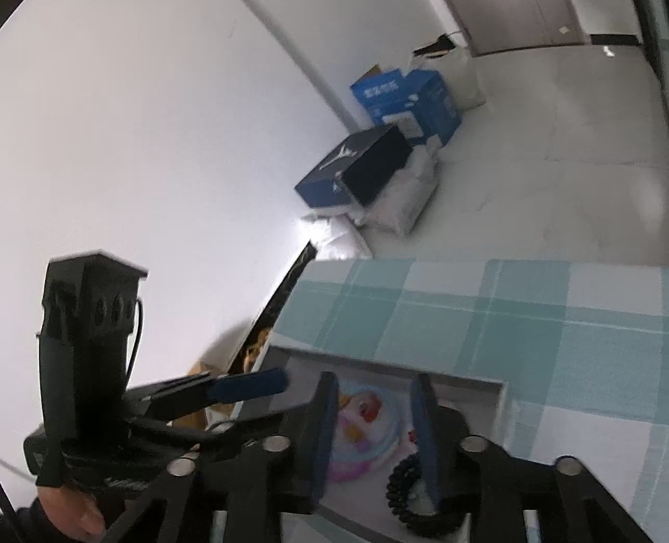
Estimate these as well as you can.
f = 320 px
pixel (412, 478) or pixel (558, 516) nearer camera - pixel (558, 516)
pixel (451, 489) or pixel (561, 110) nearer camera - pixel (451, 489)
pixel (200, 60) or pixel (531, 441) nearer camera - pixel (531, 441)
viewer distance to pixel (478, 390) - 0.147 m
